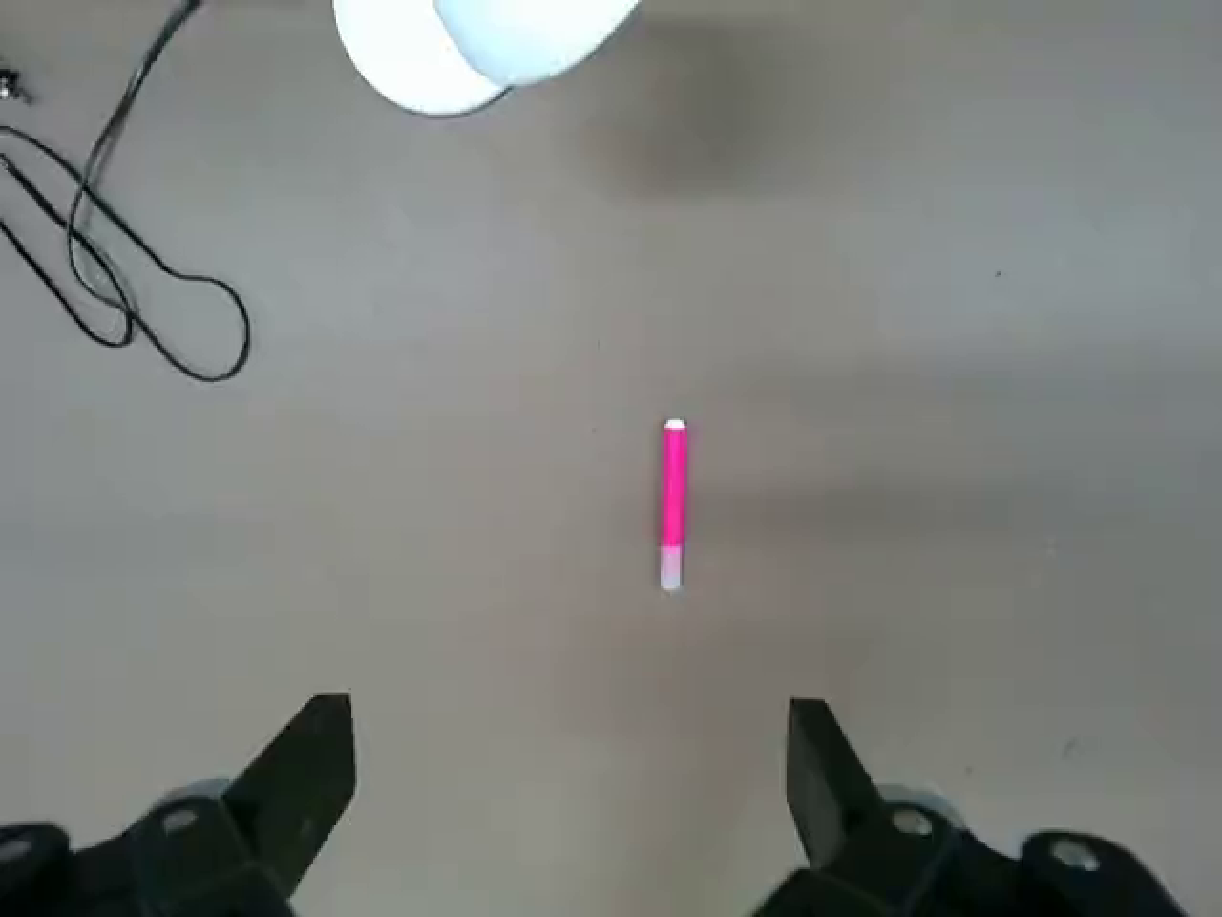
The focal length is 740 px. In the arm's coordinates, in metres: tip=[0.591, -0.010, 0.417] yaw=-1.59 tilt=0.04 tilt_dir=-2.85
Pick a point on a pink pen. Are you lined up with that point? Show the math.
Pink pen: pixel (673, 501)
Going straight down, the gripper lands at: (606, 446)
Offset right in the picture ≈ 0.050 m
Offset up in the picture ≈ -0.041 m
Picture right, in the arm's axes = (cos(yaw), sin(yaw)) = (cos(-1.59), sin(-1.59)) = (-0.019, -1.000)
Picture up, in the arm's axes = (-sin(yaw), cos(yaw)) = (1.000, -0.019)
Move = offset right × picture right + offset up × picture up = 0.050 × (-0.019, -1.000) + (-0.041) × (1.000, -0.019) = (-0.042, -0.049) m
New position = tip + move = (0.591, -0.010) + (-0.042, -0.049) = (0.549, -0.059) m
Distance to move = √((-0.042)² + (-0.049)²) = 0.065 m
Lined up (within 0.02 m)? 0.065 ≥ 0.02, so no
